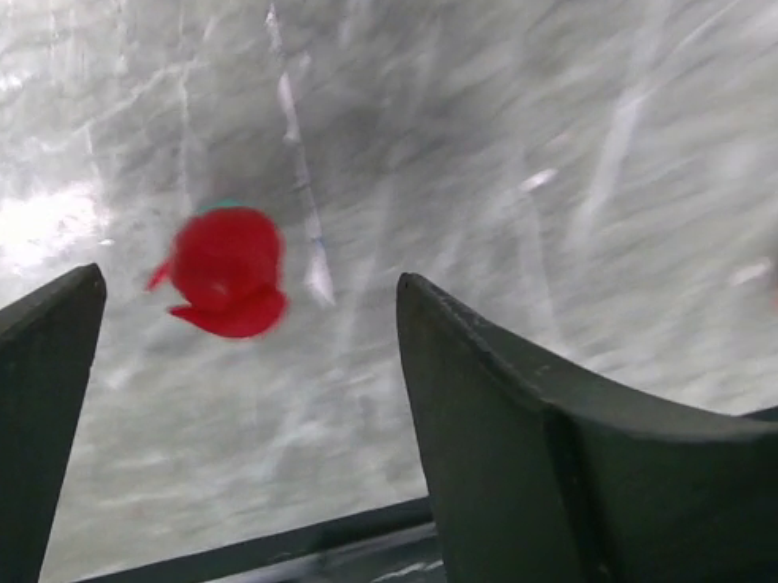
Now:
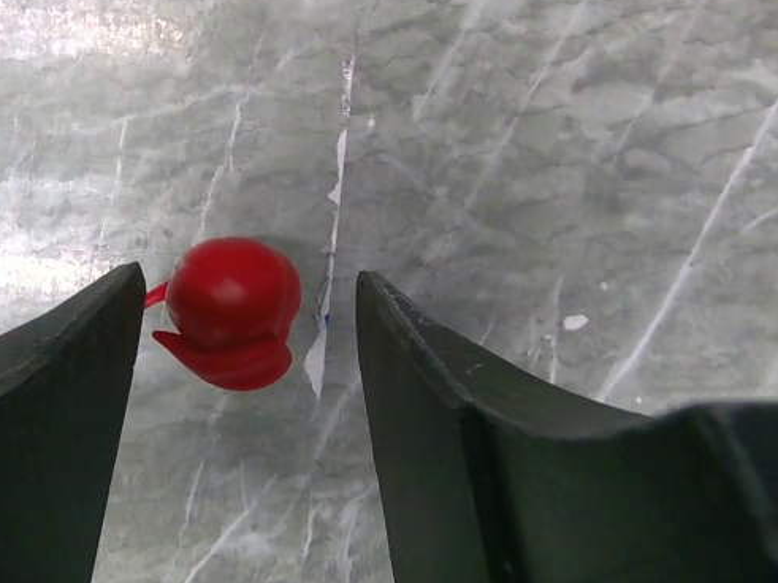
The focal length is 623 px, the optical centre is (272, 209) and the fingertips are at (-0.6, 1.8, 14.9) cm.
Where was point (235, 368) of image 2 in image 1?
[243, 323]
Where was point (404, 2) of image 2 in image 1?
out of view
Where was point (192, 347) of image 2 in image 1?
[204, 314]
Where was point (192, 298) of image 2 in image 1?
[190, 279]
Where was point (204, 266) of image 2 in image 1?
[191, 249]
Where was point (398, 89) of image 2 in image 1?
[322, 20]
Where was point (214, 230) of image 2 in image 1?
[197, 197]
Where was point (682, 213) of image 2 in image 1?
[620, 50]
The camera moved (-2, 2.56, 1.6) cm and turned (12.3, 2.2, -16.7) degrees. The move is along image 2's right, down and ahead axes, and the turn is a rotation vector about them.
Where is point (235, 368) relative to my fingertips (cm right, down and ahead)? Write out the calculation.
In image 1: (243, 323)
Lens distortion: small
Without the rotation = (243, 323) rotated by (-12.3, -2.2, 16.7) degrees = (163, 450)
Disparity in y = 450 − 368 = 82 px
Pixels from centre = 450 − 209 = 241 px
Depth = (focal length × move down − pixels from centre × move ahead) ÷ disparity = (623 × 2.56 − 241 × 1.6) ÷ 82 = (1594.88 − 385.6) ÷ 82 = 1209.28 ÷ 82 = 14.7 cm
Right of the camera = (x − centre x) × depth ÷ focal length = (235 − 272) × 14.7 ÷ 623 = -0.9 cm
Down from the camera = (y − centre y) × depth ÷ focal length = (368 − 209) × 14.7 ÷ 623 = 3.8 cm
Offset = (right, down, depth) − fingertips = (-0.9, 3.8, 14.7) − (-0.6, 1.8, 14.9) = (-0.3, 2.0, -0.2) cm
Between the fingers? yes
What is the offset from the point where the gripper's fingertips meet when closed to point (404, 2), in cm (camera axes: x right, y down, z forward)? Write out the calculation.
In image 1: out of view, so can't triangulate
Depth by eye ≈ 18.7 cm
Right of the camera = (x − centre x) × depth ÷ focal length = (404 − 272) × 18.7 ÷ 623 = 4.0 cm
Down from the camera = (y − centre y) × depth ÷ focal length = (2 − 209) × 18.7 ÷ 623 = -6.2 cm
Offset = (right, down, depth) − fingertips = (4.0, -6.2, 18.7) − (-0.6, 1.8, 14.9) = (4.6, -8.0, 3.8) cm
Between the fingers? no
